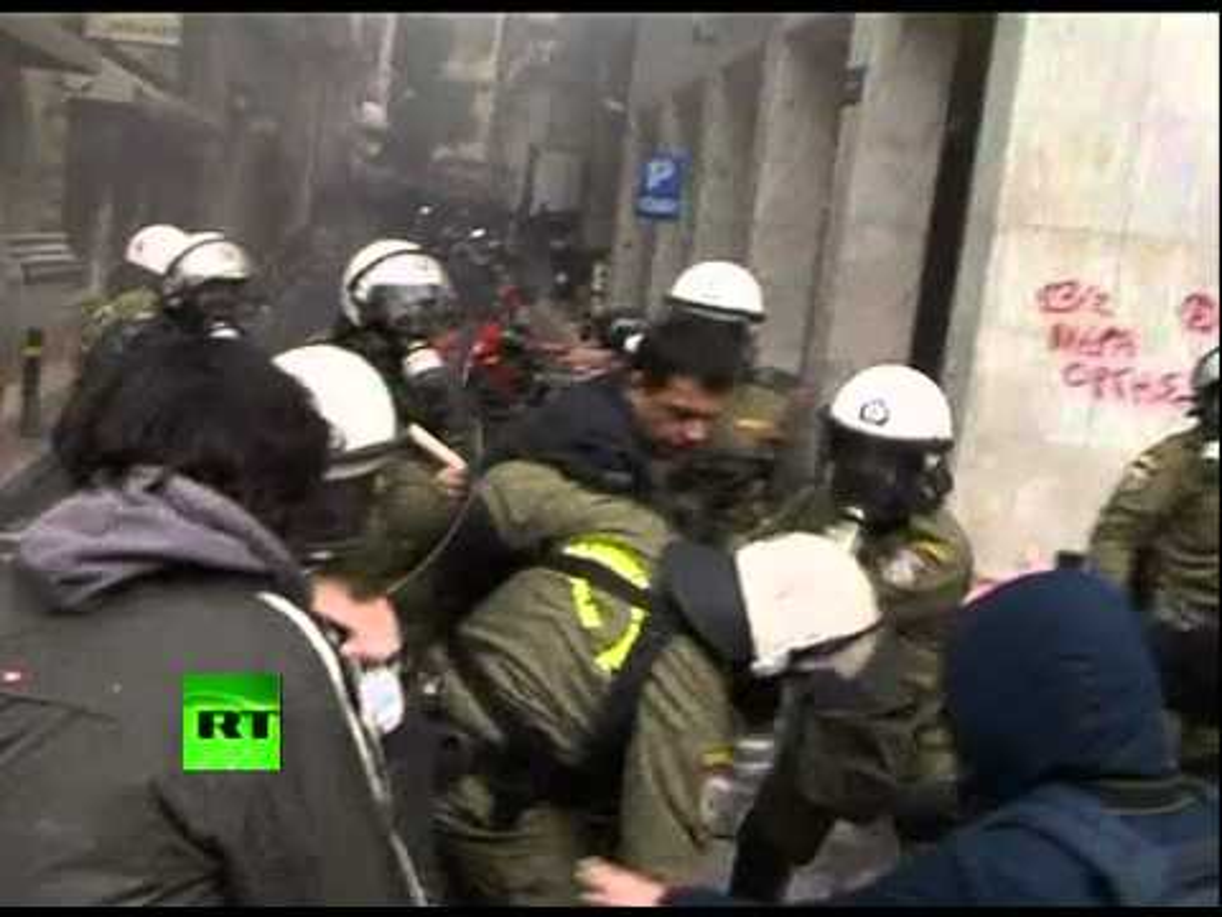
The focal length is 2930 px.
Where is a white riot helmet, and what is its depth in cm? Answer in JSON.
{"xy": [777, 602], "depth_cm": 460.3}
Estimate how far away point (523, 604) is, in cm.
507.6
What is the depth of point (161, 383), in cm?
422.6
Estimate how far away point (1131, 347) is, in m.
5.234
